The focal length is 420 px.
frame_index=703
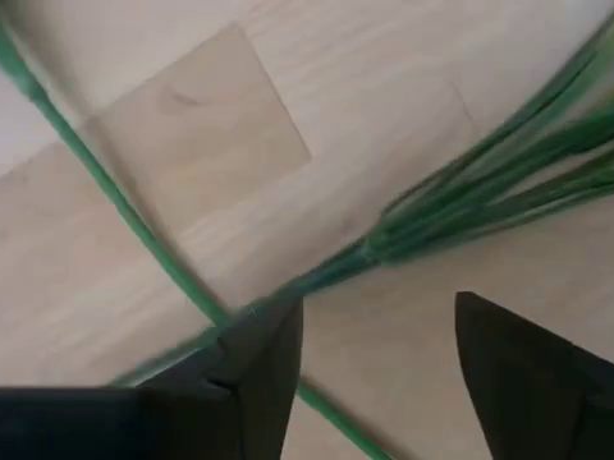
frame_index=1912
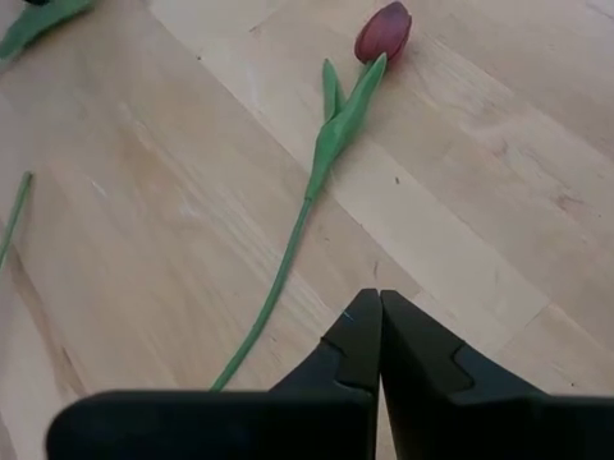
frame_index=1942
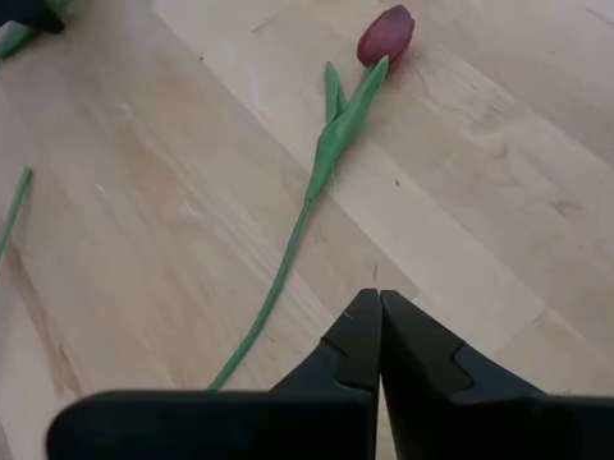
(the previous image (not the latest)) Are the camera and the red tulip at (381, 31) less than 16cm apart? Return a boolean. false
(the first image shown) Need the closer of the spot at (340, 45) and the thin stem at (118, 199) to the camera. the spot at (340, 45)
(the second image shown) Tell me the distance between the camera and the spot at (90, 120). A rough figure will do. about 34cm
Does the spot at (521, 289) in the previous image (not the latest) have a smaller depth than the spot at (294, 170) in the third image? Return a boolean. true
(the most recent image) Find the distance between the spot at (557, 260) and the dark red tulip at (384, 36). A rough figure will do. about 18cm
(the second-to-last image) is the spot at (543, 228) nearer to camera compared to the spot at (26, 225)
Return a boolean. true
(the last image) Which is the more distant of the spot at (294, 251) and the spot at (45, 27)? the spot at (45, 27)
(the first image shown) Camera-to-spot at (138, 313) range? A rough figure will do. about 15cm
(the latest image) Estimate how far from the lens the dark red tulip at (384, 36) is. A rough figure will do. about 28cm
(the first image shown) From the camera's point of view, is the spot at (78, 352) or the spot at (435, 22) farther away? the spot at (78, 352)
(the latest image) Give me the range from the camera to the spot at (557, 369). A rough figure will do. about 20cm
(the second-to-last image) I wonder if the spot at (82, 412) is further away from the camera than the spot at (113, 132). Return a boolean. false
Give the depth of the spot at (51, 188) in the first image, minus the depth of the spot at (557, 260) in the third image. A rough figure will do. -7cm
